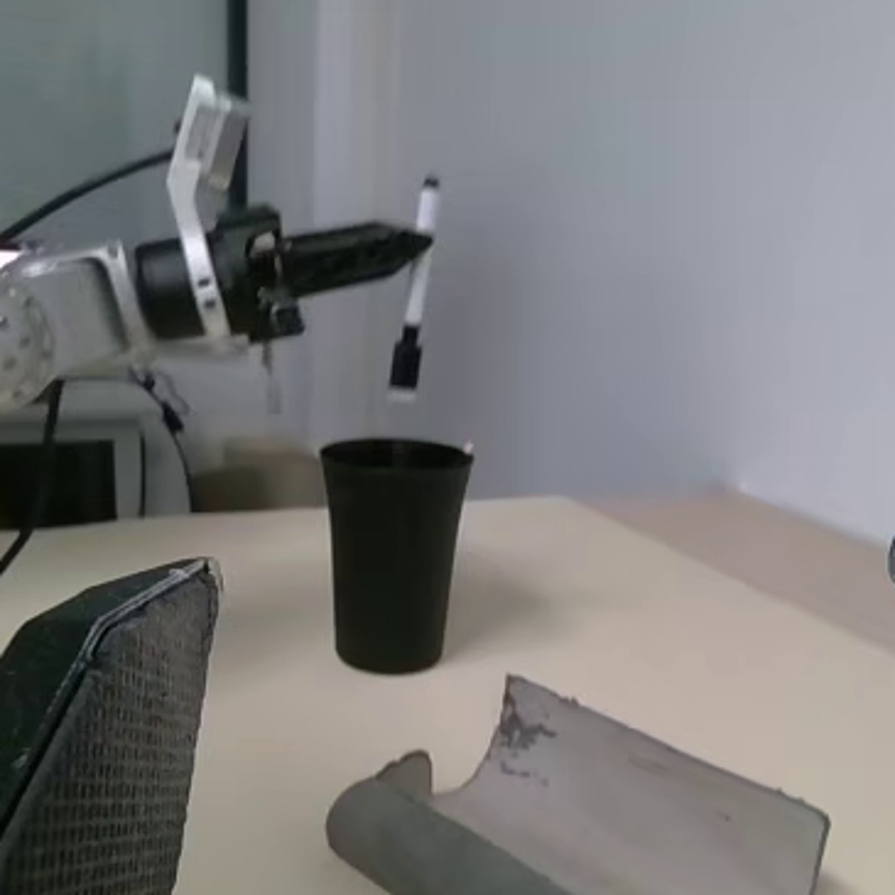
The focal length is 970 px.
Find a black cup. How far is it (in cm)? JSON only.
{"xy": [398, 619], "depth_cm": 50.3}
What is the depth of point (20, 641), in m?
0.07
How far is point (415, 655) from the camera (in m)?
0.52
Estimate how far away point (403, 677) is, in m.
0.52
